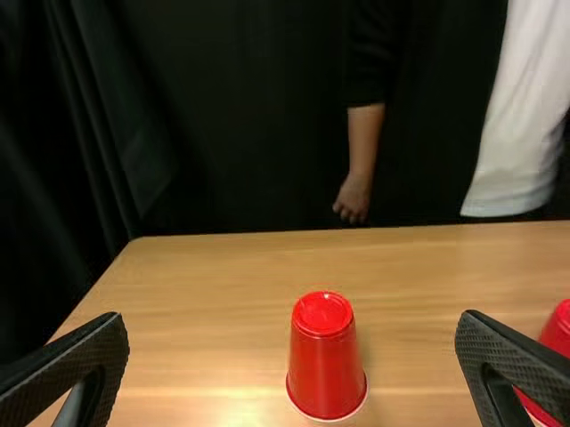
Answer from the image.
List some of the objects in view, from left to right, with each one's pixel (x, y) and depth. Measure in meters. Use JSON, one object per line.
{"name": "black curtain", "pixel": [121, 121], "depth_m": 0.680}
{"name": "red plastic cup", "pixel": [326, 380], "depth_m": 0.352}

